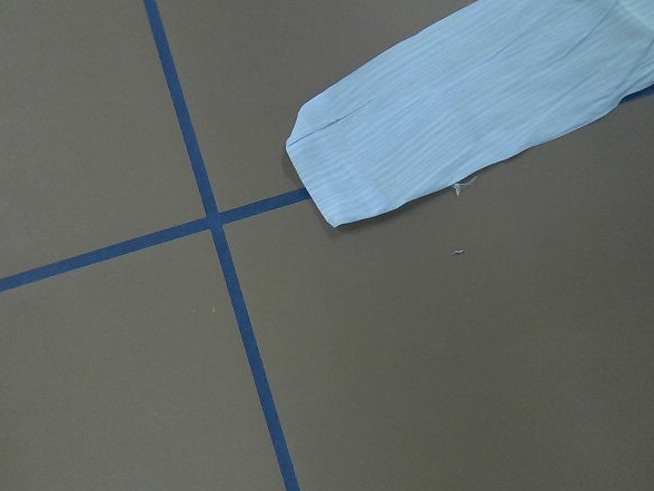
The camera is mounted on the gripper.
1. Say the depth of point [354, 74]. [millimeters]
Its depth is about 423 millimeters.
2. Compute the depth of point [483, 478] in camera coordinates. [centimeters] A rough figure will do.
About 40 centimeters.
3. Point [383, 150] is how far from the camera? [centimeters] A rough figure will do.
Depth: 42 centimeters.
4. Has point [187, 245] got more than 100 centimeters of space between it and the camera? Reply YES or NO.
NO
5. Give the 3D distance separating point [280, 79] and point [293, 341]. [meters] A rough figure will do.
It's about 0.21 meters.
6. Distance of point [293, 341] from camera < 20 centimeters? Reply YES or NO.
NO
